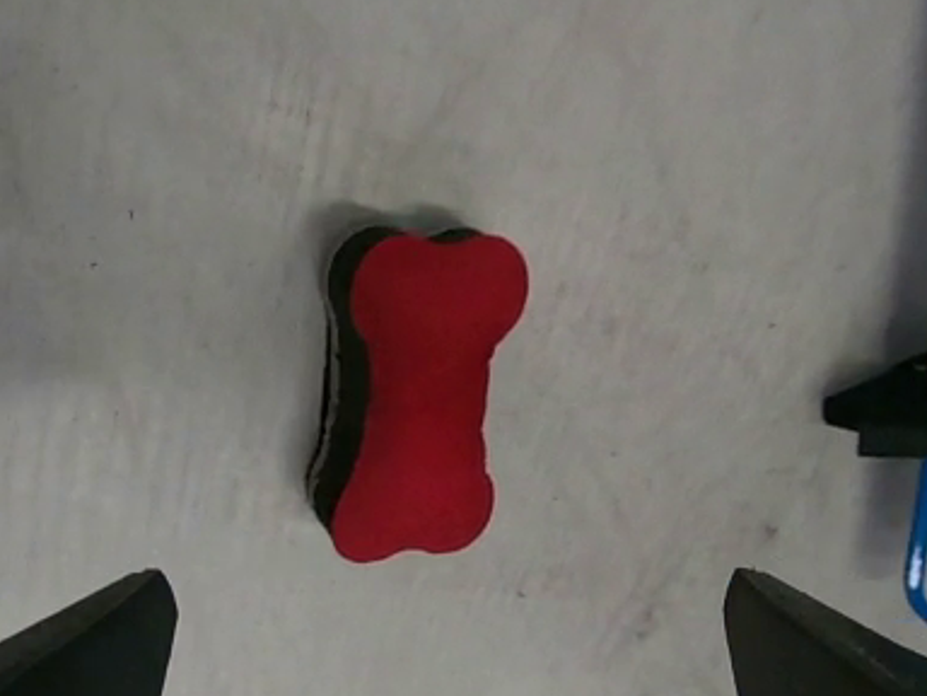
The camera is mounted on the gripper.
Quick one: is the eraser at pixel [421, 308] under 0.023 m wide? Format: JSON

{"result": false}

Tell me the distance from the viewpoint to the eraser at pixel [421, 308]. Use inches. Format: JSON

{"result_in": 7.3}

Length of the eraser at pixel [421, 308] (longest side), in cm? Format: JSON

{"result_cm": 6.7}

